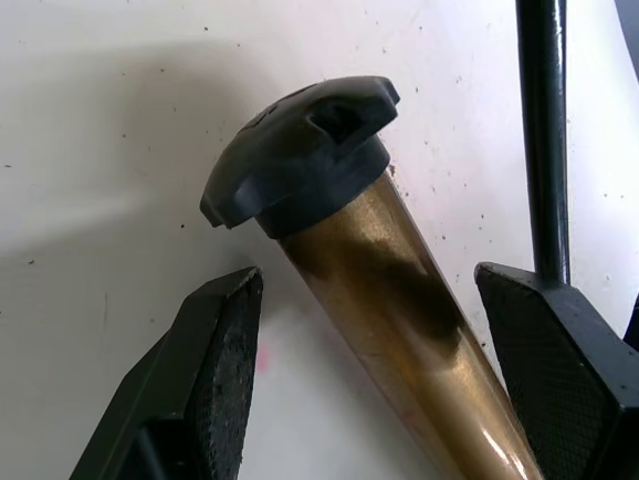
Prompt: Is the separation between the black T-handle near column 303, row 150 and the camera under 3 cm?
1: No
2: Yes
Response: 1

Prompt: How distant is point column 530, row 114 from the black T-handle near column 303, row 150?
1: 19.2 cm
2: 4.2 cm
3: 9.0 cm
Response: 2

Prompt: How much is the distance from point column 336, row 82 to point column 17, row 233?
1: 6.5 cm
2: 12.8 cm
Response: 1

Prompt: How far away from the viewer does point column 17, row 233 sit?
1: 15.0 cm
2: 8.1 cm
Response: 2

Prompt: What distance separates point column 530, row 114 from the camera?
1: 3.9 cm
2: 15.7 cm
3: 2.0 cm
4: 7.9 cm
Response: 4

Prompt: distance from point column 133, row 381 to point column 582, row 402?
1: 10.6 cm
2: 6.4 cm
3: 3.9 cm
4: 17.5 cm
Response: 2

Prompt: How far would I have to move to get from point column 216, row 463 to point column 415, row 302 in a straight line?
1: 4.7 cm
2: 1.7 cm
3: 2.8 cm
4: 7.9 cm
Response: 1

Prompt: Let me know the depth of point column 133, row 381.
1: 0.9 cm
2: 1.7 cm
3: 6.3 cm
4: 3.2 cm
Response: 3

